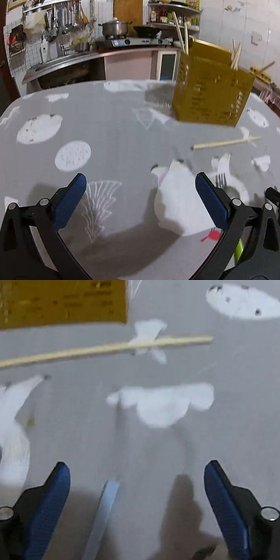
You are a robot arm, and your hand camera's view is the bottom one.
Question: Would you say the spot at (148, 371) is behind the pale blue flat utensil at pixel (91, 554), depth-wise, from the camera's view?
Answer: Yes.

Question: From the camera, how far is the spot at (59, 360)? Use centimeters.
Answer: 20.8 cm or so.

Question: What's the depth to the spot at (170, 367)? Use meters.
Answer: The spot at (170, 367) sits about 0.203 m away.

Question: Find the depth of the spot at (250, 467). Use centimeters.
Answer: Approximately 14.9 cm.

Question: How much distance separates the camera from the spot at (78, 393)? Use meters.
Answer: The spot at (78, 393) sits about 0.186 m away.

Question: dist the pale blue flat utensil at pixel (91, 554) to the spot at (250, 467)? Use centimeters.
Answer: Just about 11.0 cm.

